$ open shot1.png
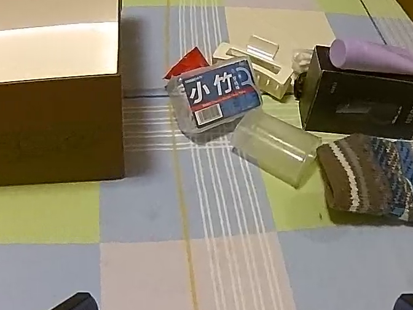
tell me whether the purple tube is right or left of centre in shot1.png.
right
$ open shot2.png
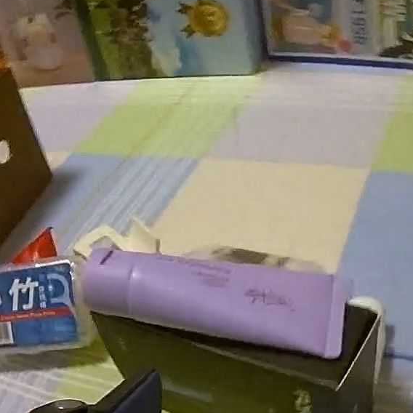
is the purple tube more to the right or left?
right
